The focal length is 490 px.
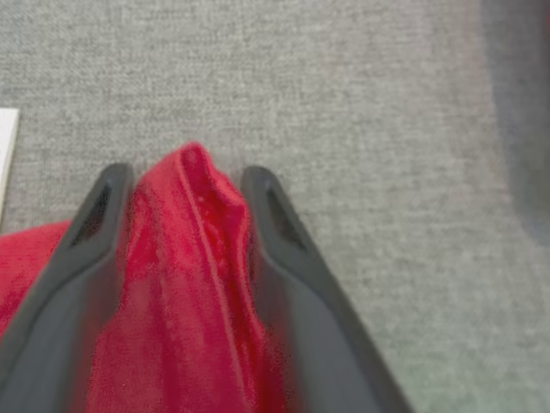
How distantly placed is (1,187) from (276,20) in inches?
2.86

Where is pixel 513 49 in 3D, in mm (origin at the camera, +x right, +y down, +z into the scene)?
(55, -37, 122)

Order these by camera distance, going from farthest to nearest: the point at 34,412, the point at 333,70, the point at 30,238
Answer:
1. the point at 333,70
2. the point at 30,238
3. the point at 34,412

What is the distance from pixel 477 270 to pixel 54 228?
0.084 m

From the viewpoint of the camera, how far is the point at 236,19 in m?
0.114

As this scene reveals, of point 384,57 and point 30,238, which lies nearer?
point 30,238

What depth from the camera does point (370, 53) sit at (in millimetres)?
116

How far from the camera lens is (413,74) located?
0.380 feet

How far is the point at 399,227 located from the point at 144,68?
2.53 inches

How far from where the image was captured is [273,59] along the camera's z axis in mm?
112

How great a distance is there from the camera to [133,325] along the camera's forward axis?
9.3 centimetres

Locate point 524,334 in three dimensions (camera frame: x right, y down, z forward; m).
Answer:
(0.047, 0.024, 0.104)

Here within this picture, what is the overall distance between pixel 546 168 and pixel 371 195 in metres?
0.039

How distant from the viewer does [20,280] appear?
0.090 m

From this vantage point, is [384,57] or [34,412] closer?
[34,412]

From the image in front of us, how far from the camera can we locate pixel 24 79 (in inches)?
4.02

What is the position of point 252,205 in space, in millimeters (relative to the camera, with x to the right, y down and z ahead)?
(-4, 0, 94)

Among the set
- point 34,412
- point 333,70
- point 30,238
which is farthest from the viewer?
point 333,70

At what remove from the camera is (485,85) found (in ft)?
0.386

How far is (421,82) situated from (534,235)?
3.9 centimetres

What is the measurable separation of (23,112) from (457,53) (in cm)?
10.0

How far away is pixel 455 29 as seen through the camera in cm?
12.1
